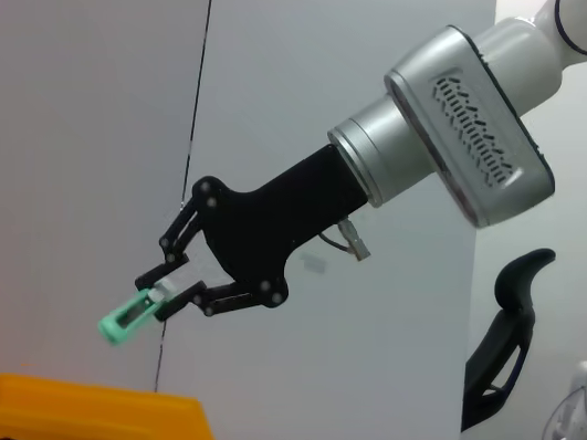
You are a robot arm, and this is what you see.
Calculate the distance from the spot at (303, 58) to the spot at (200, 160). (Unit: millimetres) 207
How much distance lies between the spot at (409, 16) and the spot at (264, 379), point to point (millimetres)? 540
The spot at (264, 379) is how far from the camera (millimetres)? 903
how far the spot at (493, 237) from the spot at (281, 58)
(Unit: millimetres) 1792
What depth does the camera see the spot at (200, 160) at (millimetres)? 952
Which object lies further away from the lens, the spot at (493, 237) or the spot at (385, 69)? spot at (493, 237)
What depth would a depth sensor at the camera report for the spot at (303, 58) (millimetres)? 956
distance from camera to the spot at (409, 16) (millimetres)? 944
